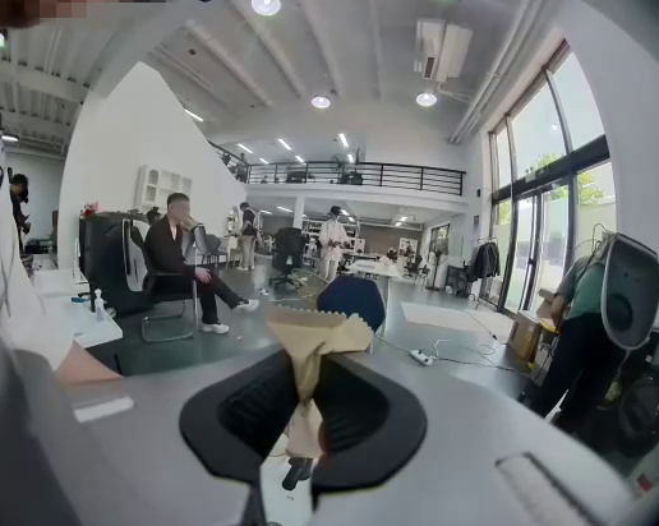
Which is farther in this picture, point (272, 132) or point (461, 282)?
point (272, 132)

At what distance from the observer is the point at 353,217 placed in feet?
24.725

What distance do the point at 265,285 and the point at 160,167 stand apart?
2.874 m

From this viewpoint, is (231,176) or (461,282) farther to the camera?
(461,282)

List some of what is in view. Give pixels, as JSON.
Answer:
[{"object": "brown paper packet", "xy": [316, 335]}]

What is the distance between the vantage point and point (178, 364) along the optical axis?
3.563 feet

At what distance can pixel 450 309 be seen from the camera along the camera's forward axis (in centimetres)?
350.8

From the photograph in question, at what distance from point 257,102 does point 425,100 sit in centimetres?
554.3

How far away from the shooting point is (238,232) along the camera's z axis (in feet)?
14.667

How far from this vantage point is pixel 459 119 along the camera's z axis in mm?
4712

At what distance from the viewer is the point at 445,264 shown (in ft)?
17.752

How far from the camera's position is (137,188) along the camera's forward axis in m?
2.085

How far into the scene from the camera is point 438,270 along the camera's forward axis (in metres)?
5.521

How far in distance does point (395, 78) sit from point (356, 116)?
1882 millimetres

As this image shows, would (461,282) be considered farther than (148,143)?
Yes

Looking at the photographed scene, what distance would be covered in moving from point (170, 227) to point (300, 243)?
223.9 cm

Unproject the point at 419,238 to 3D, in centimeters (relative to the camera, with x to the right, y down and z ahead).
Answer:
(363.7, -96.0, 739.7)

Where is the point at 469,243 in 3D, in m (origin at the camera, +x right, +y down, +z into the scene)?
(3.905, -0.486, 4.764)
